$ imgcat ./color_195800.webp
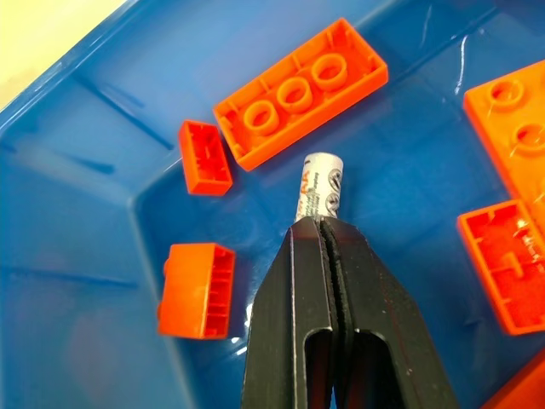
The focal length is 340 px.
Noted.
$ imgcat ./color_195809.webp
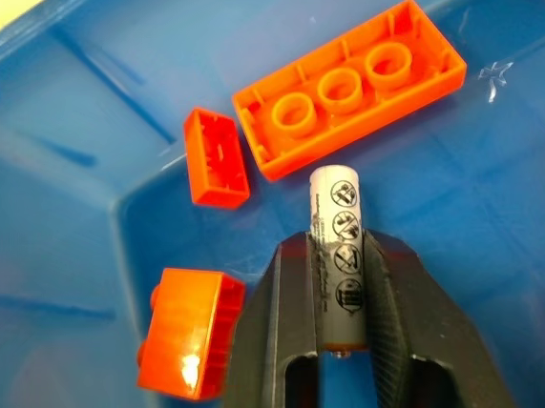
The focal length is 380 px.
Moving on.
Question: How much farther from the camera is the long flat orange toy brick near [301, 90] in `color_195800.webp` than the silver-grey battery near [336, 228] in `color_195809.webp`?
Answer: 3.6cm

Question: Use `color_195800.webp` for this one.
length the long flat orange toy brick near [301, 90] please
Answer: 6.3cm

